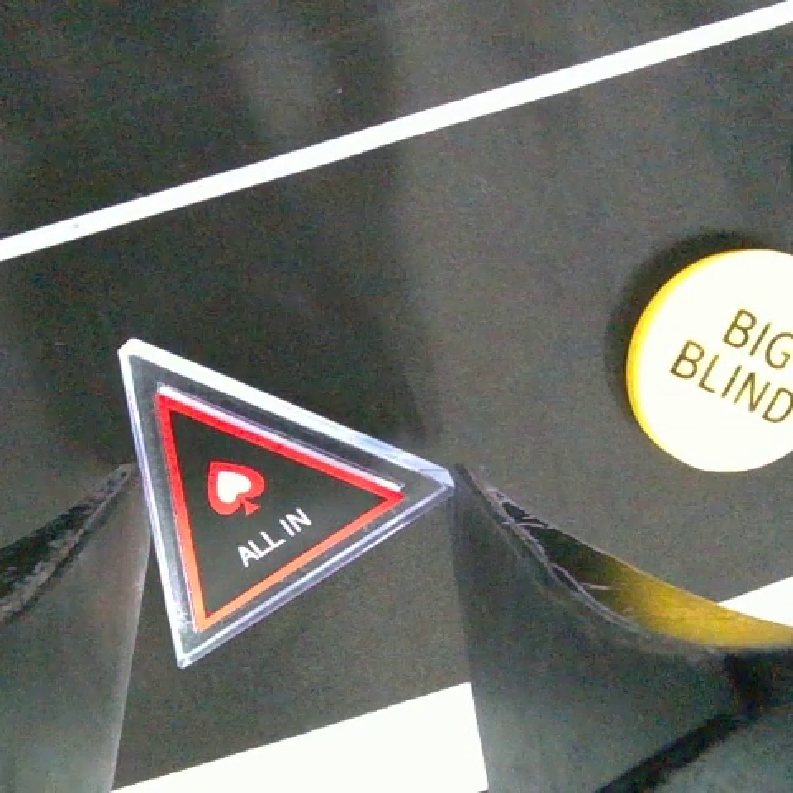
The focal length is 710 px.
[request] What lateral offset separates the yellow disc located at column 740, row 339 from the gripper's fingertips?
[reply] Right 97 millimetres
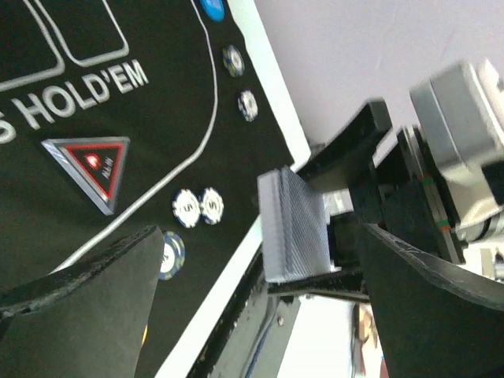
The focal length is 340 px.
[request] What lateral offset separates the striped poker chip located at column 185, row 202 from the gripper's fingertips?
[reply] Left 80 millimetres
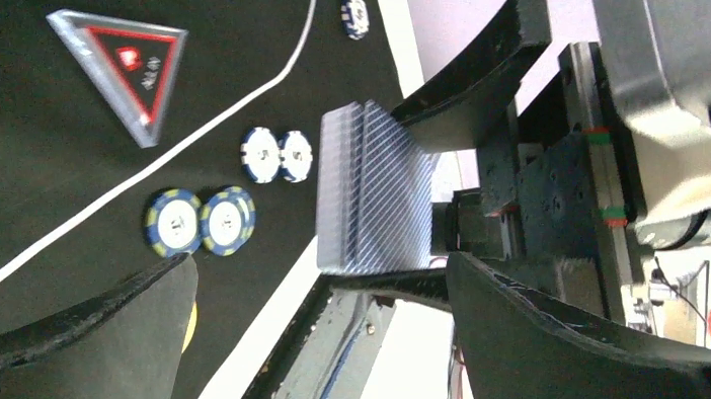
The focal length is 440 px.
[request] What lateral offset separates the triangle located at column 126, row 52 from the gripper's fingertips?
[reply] Left 95 millimetres
